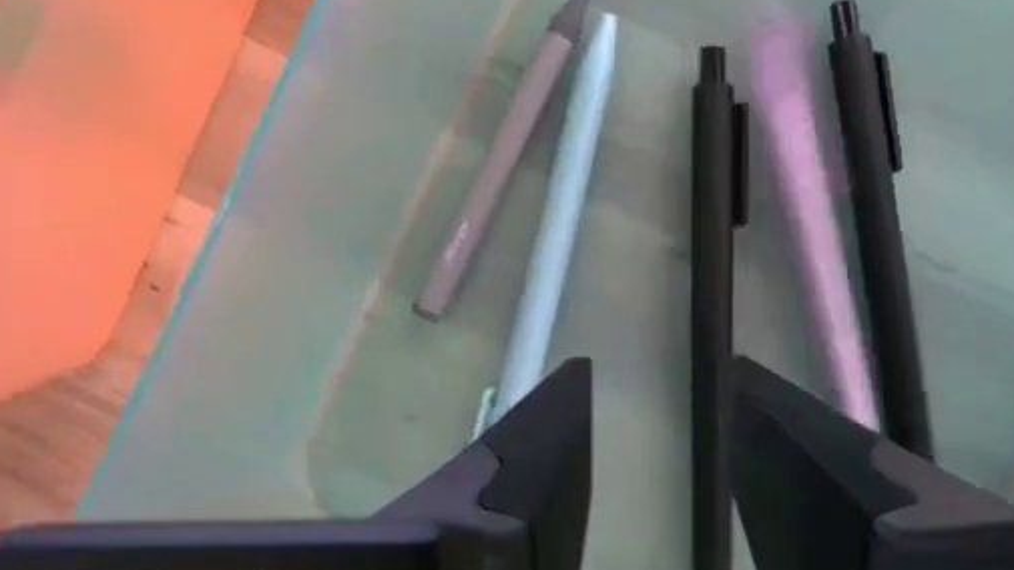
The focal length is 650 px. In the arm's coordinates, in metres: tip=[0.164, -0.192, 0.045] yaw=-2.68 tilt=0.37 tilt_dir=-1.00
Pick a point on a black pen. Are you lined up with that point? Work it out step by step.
Black pen: pixel (711, 292)
Going straight down, the gripper lands at: (654, 347)
Offset right in the picture ≈ 0.014 m
Offset up in the picture ≈ 0.014 m
Picture right, in the arm's axes = (cos(yaw), sin(yaw)) = (cos(-2.68), sin(-2.68)) = (-0.895, -0.445)
Picture up, in the arm's axes = (-sin(yaw), cos(yaw)) = (0.445, -0.895)
Move = offset right × picture right + offset up × picture up = 0.014 × (-0.895, -0.445) + 0.014 × (0.445, -0.895) = (-0.006, -0.019) m
Goal = tip + move = (0.164, -0.192) + (-0.006, -0.019) = (0.158, -0.211) m
Length of the move = √((-0.006)² + (-0.019)²) = 0.01992 m
Lined up (within 0.02 m)? 0.01992 < 0.02, so yes
